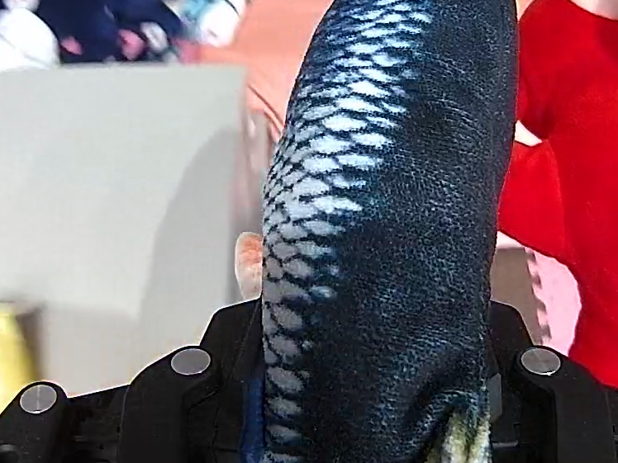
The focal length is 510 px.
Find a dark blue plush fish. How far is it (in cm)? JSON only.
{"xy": [390, 155], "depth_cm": 7.4}
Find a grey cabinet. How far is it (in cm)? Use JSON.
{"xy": [35, 171], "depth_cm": 26.4}
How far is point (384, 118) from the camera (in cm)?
7.6
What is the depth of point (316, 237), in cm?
7.3
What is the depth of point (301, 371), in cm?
7.1
